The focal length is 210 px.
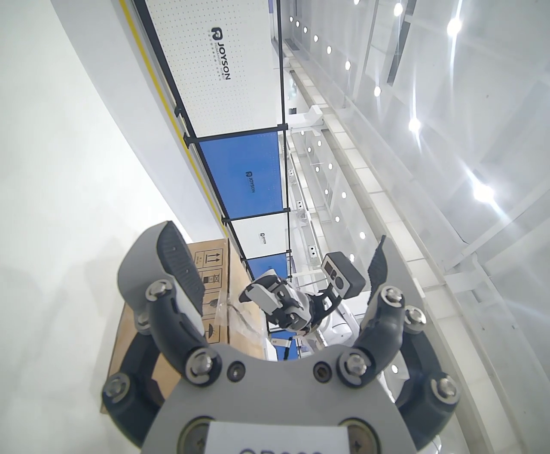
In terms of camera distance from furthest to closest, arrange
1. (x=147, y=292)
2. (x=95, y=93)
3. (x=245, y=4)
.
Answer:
(x=245, y=4)
(x=95, y=93)
(x=147, y=292)

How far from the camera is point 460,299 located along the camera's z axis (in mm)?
4860

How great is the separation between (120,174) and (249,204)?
3078mm

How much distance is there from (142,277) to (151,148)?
1949 millimetres

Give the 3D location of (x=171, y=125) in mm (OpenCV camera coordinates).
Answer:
(-1103, -1024, 2018)

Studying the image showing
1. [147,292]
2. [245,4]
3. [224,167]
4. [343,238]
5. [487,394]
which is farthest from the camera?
[343,238]

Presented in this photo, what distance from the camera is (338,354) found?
66 mm

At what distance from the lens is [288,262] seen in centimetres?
519.9

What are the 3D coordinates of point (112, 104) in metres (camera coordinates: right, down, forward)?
(-1.050, -0.765, 1.211)

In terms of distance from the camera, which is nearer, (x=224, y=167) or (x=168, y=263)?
(x=168, y=263)

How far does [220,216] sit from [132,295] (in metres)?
3.556

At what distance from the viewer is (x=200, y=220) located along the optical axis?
2.510 metres

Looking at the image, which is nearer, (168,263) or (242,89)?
(168,263)

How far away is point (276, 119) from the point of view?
7.637 ft

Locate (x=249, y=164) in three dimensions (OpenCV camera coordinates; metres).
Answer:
(-0.422, -0.856, 2.767)

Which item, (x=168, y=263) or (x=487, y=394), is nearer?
(x=168, y=263)

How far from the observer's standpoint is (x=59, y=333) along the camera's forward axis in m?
0.205

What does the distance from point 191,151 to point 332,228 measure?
743.7 centimetres

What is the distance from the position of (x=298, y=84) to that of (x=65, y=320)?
10318 mm

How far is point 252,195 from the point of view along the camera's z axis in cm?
323.9

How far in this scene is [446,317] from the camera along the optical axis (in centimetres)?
491.9

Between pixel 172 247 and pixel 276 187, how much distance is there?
3.159 metres

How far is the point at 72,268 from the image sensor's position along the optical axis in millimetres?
234
